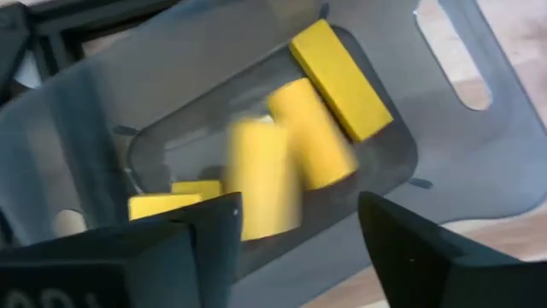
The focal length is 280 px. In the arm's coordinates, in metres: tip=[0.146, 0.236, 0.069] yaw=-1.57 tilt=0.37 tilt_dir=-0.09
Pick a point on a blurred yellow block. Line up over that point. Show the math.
Blurred yellow block: pixel (261, 174)
Spot straight below the gripper: (292, 193)
Gap right in the picture ≈ -0.017 m
Gap up in the picture ≈ 0.011 m
Picture right, in the arm's axes = (cos(yaw), sin(yaw)) = (cos(-1.57), sin(-1.57)) = (0.001, -1.000)
Picture up, in the arm's axes = (-sin(yaw), cos(yaw)) = (1.000, 0.001)
Move = gap right × picture right + gap up × picture up = -0.017 × (0.001, -1.000) + 0.011 × (1.000, 0.001) = (0.011, 0.017) m
Target = tip + move = (0.146, 0.236) + (0.011, 0.017) = (0.157, 0.253) m
Distance to move = √(0.011² + 0.017²) = 0.02025 m
Already lined up (within 0.02 m)? 0.02025 ≥ 0.02, so no
